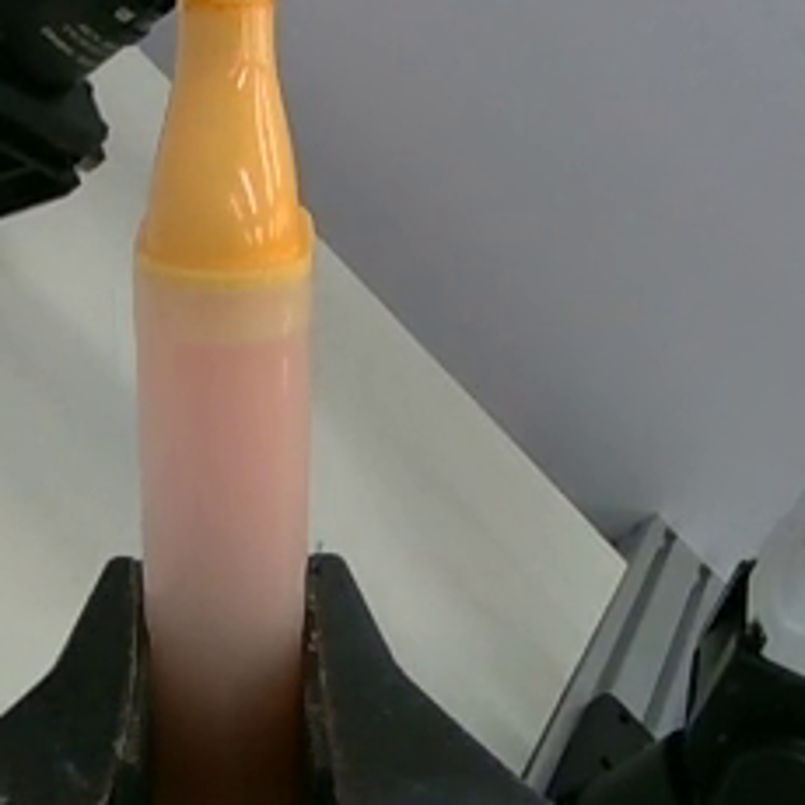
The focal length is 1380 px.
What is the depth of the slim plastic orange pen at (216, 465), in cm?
11.7
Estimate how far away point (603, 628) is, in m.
0.712
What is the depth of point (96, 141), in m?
0.496
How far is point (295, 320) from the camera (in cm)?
10.9
